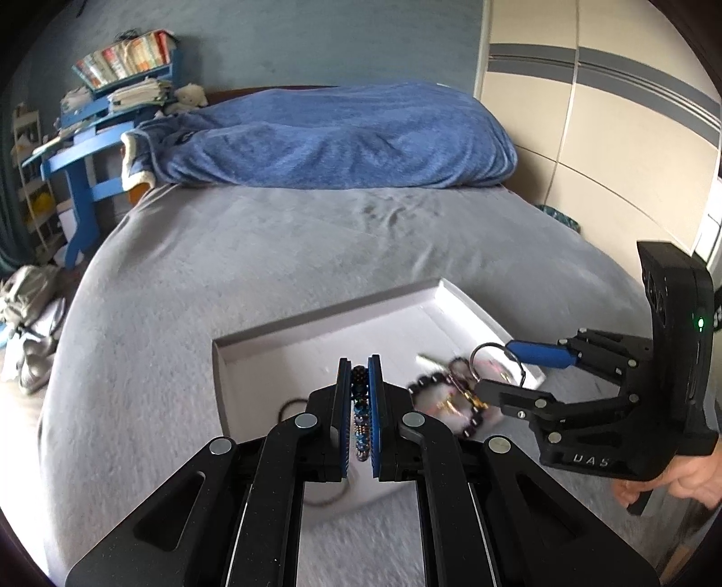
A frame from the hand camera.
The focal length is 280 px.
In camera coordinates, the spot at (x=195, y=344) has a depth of 280 mm.
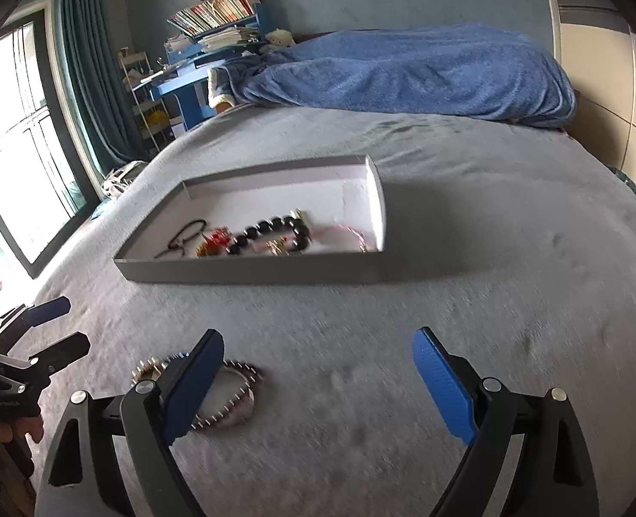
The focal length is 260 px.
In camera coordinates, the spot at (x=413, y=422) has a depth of 129 mm.
